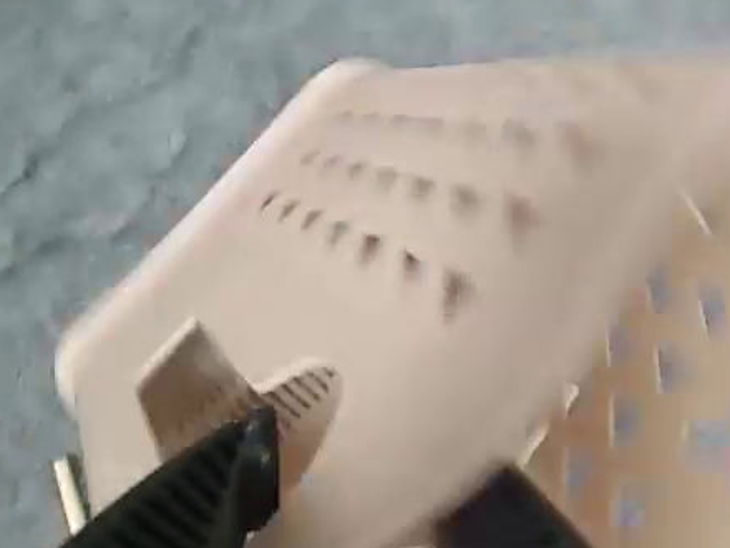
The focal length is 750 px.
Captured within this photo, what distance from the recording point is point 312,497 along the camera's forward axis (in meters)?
0.119

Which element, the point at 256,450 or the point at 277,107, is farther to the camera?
the point at 277,107

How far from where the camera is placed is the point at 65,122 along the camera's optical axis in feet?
0.766

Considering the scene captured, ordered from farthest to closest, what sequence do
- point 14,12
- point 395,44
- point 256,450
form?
point 395,44
point 14,12
point 256,450

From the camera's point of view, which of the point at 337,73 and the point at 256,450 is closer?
the point at 256,450

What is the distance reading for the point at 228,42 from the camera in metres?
0.248

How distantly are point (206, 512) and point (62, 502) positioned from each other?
174mm

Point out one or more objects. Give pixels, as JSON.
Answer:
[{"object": "basket", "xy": [460, 213]}]

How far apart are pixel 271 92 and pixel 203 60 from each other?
0.024 meters

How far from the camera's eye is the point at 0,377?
0.777ft

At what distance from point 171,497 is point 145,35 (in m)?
0.178

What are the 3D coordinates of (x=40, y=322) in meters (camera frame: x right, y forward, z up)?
(-0.105, 0.239, -0.016)

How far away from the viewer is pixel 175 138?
0.245m

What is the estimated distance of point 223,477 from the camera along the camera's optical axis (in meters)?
0.112

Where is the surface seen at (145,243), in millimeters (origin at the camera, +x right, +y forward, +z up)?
(-73, 247, 10)

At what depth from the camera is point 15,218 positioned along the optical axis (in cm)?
23.2

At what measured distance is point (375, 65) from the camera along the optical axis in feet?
0.858

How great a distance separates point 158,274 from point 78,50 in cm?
7.3
